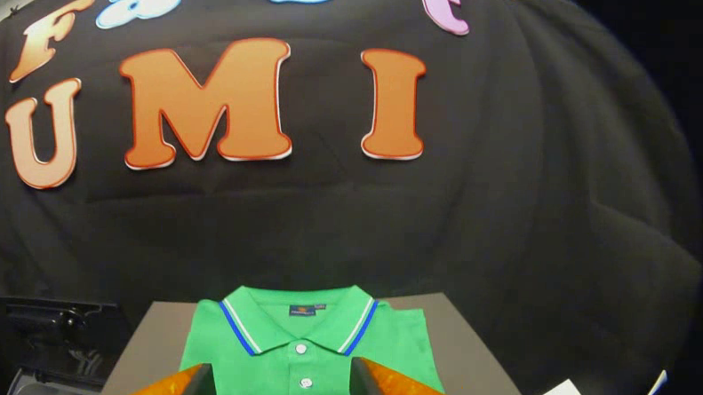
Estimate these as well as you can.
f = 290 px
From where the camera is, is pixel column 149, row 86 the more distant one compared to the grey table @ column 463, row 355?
Yes.
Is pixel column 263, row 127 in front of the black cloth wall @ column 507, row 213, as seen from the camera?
Yes.
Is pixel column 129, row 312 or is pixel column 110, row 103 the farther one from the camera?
Pixel column 129, row 312.
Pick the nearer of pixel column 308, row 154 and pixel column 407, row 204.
Pixel column 308, row 154.
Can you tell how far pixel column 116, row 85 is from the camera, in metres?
0.440 m.
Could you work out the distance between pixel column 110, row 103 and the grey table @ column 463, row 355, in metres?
0.830 m.
